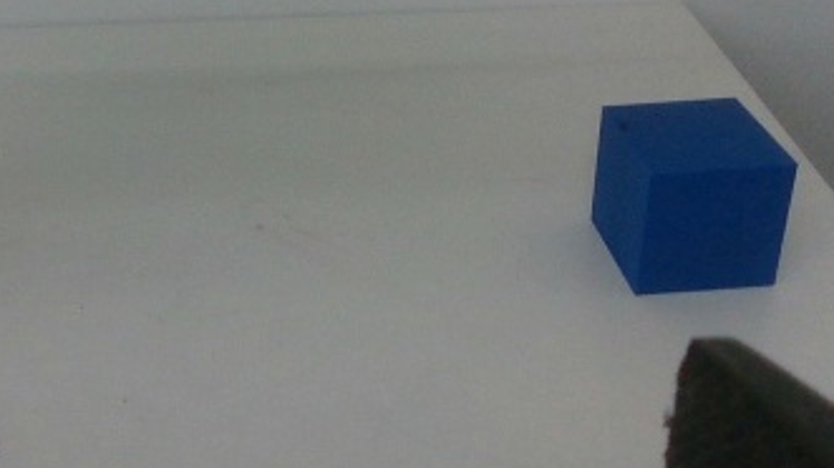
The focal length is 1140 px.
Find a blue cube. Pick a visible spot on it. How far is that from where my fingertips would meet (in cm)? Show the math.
Where the fingertips would meet: at (323, 420), depth ≈ 11.9 cm
Blue cube: at (691, 195), depth ≈ 37.9 cm
Ahead = object depth - fingertip depth = 37.9 - 11.9 = 26.0 cm
Right of the fingertips ≈ 13.8 cm
Down from the fingertips ≈ -0.5 cm
Total distance = √(ahead² + right² + down²) = √(26.0² + 13.8² + (-0.5)²) = 29.4 cm
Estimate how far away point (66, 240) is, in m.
0.451
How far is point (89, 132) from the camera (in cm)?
53.4
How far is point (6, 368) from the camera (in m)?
0.382
